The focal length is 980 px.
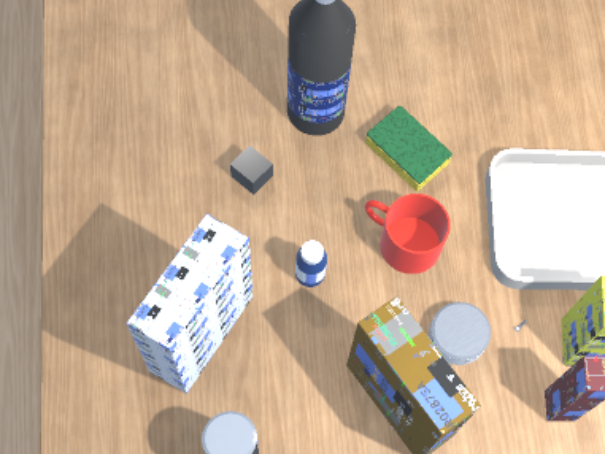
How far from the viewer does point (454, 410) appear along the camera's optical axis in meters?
1.136

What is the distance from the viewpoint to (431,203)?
4.552ft

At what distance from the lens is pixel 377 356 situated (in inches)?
46.70

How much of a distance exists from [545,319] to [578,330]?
9.5 cm

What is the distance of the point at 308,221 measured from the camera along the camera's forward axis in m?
1.447

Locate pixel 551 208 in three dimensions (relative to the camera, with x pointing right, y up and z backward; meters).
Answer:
(0.378, 0.029, -1.462)

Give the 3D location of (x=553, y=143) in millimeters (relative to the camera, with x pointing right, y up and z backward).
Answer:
(392, 132, -1508)

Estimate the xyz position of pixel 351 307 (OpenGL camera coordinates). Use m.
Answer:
(0.070, -0.114, -1.398)

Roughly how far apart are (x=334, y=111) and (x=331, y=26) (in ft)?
0.665

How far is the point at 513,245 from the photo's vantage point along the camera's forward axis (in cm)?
143.8

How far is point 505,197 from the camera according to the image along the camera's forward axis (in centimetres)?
146.7

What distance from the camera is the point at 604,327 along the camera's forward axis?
3.923 feet

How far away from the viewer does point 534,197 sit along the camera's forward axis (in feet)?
4.818

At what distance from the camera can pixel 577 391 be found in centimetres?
120.2
